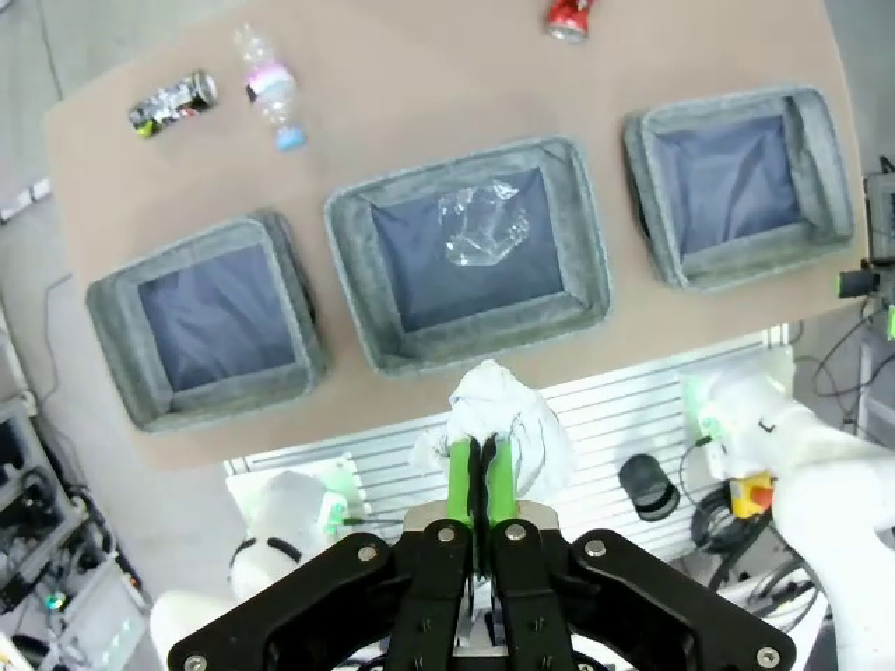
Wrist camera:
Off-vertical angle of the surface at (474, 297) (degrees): 88
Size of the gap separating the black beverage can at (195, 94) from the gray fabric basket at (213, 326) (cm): 14.2
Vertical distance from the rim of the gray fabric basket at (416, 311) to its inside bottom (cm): 7.1
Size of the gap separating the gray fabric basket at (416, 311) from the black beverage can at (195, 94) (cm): 20.5
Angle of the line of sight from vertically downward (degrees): 16
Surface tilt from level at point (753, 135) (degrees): 2
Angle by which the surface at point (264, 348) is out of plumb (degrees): 89
